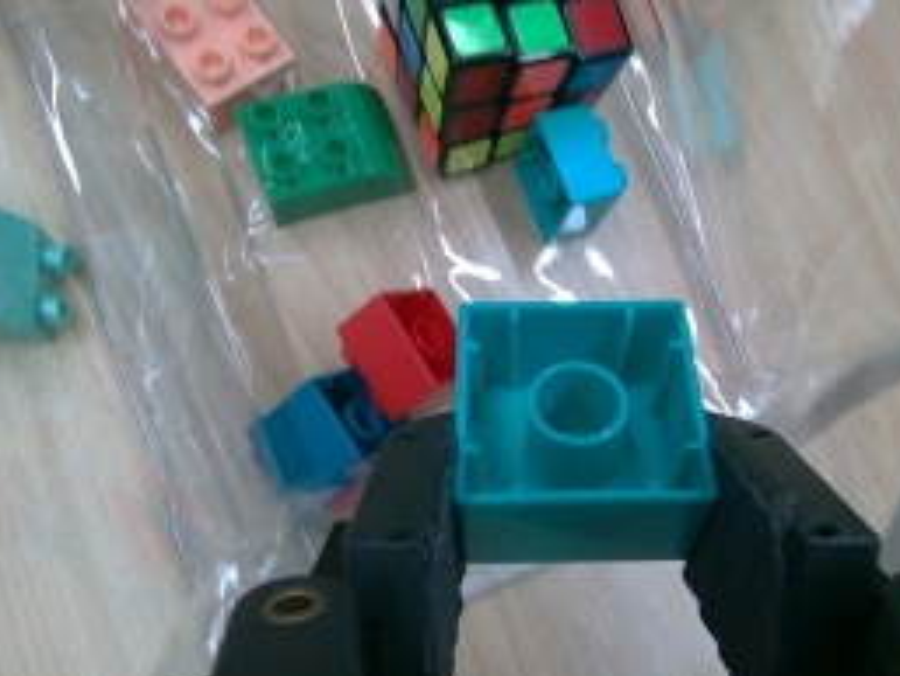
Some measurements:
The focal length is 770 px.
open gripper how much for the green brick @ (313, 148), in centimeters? Looks like 4.5 cm.
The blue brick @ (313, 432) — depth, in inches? Roughly 8.2 in from the viewpoint.
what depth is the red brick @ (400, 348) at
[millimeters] I'd say 212 mm.
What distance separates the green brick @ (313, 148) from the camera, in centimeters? The depth is 22.8 cm.
